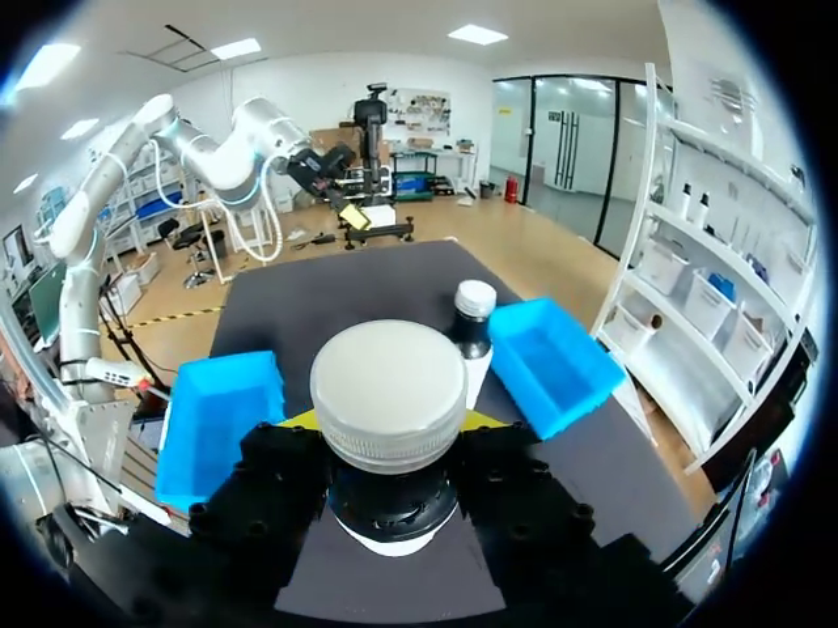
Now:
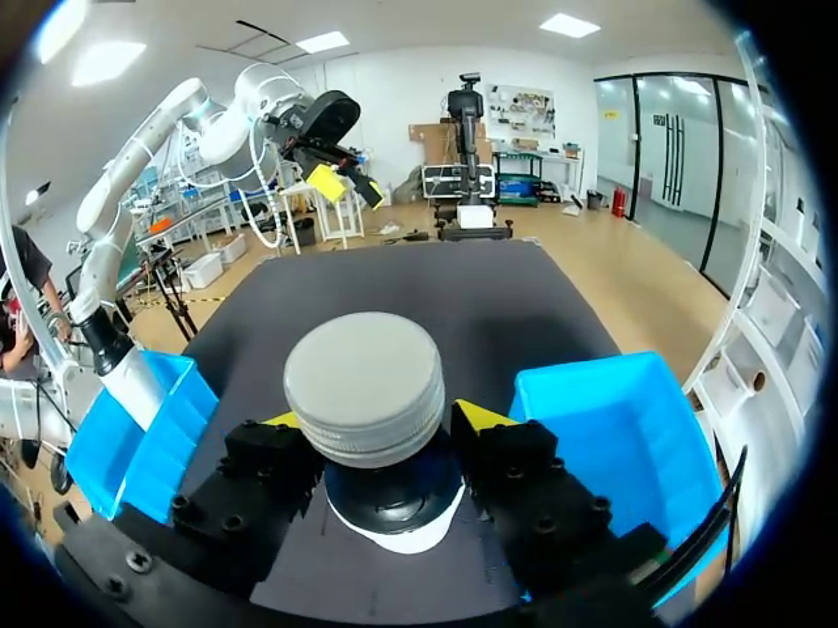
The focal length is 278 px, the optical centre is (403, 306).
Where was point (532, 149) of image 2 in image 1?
[426, 147]
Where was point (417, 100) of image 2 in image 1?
[319, 105]
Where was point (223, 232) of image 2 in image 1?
[134, 252]
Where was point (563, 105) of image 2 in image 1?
[459, 105]
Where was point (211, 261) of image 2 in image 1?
[129, 283]
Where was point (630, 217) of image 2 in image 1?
[523, 203]
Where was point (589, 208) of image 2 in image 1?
[482, 198]
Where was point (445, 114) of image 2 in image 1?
[348, 120]
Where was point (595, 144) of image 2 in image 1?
[488, 139]
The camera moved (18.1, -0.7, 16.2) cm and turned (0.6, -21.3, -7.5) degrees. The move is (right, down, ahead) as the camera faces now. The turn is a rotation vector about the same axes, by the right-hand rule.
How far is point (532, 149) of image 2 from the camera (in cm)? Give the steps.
Same point in image 1: (426, 147)
Lens distortion: too large to triangulate
Depth ≈ 338.8 cm
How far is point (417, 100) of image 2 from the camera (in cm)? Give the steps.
Same point in image 1: (319, 105)
Lens distortion: too large to triangulate
Depth ≈ 308.7 cm
